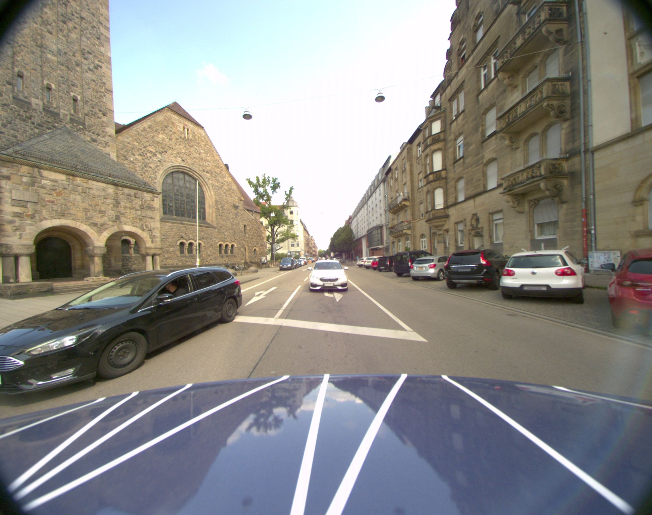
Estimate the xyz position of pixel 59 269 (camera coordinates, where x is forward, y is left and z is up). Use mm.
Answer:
(16627, 19470, -709)

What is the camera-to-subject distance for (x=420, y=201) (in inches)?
1064

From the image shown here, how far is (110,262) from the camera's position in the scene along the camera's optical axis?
18.5 metres

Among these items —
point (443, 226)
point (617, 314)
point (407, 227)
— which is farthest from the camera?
point (407, 227)

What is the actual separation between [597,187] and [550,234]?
3449 mm

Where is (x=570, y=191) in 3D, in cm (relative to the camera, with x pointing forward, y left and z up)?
(1067, -1136, 321)

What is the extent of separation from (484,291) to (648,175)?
6650 millimetres

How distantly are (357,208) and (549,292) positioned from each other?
75.0 m

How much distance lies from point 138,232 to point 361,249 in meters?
61.3

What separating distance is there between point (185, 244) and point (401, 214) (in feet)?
92.3

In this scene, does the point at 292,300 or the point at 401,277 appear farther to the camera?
the point at 401,277

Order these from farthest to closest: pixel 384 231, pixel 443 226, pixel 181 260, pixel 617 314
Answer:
pixel 384 231 > pixel 181 260 > pixel 443 226 > pixel 617 314

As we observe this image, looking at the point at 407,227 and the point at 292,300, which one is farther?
the point at 407,227

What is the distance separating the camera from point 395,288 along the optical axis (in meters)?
12.0

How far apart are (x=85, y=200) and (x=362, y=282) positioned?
1727 cm

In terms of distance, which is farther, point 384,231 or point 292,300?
point 384,231

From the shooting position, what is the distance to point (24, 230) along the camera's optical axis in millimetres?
11253

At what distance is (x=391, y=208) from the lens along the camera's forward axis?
114 ft

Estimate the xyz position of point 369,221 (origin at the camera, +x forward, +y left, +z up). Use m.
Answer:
(58.03, -10.66, 9.68)

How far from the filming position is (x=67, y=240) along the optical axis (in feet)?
55.4

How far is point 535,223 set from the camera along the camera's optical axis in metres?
12.8

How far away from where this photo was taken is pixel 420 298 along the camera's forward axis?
9.26 metres

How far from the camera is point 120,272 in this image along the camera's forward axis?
19041mm
